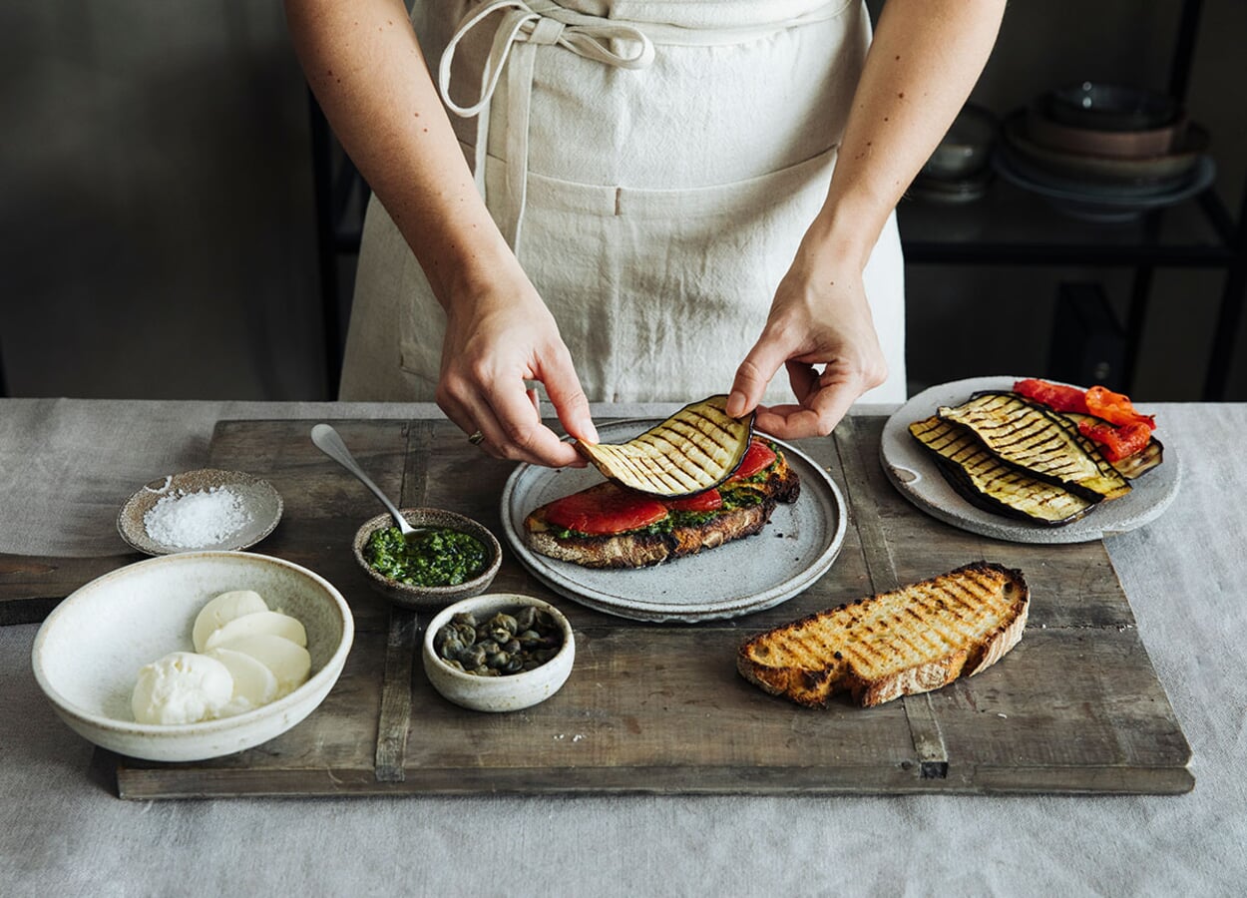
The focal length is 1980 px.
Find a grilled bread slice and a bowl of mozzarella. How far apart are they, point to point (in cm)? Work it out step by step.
Grilled bread slice: at (894, 639), depth ~ 121.1 cm
Bowl of mozzarella: at (194, 654), depth ~ 112.8 cm
Gap across the image ~ 41.0 cm
Depth gap = 121.1 - 112.8 = 8.3 cm
Distance = sqrt(gap across the image**2 + depth gap**2) = sqrt(41.0**2 + 8.3**2) = 41.8 cm
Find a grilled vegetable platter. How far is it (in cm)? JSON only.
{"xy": [1031, 458], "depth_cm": 137.3}
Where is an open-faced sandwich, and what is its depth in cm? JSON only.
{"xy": [666, 517], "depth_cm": 130.1}
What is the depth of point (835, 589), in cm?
128.1
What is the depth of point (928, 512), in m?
1.355
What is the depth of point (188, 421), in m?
1.486
